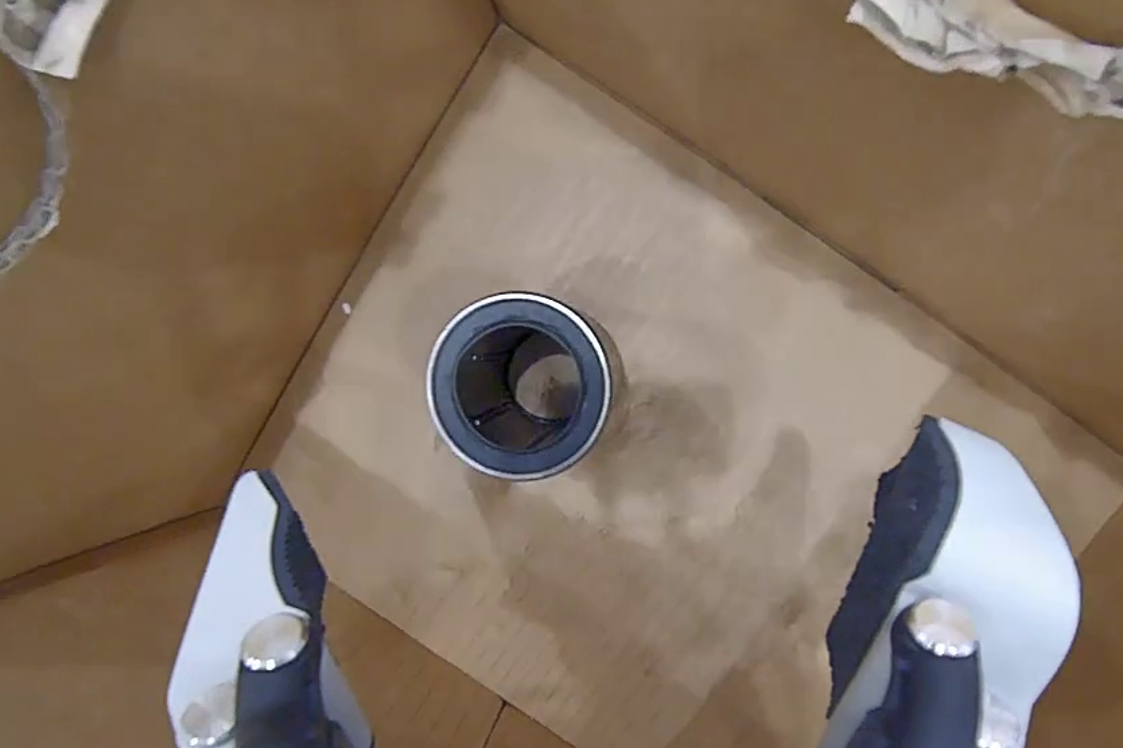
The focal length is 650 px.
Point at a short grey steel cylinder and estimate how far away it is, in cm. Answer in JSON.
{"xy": [524, 381], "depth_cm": 24.2}
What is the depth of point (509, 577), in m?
0.254
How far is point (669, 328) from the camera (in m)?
0.235
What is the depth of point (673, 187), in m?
0.227
